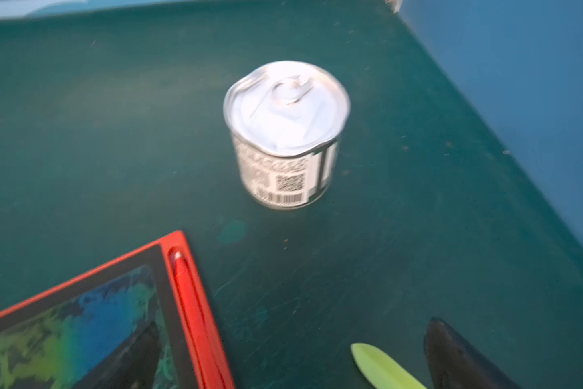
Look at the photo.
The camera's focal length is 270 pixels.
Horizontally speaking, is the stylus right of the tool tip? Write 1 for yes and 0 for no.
0
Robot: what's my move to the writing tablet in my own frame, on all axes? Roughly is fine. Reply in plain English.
That's 141 millimetres to the left, 57 millimetres down and 34 millimetres forward.
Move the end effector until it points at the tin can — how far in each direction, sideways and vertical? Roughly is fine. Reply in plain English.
Approximately 1 millimetre to the left and 40 millimetres up.
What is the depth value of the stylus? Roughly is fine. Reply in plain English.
161 millimetres from the camera.
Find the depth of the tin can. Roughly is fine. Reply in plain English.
The tin can sits about 165 millimetres away.
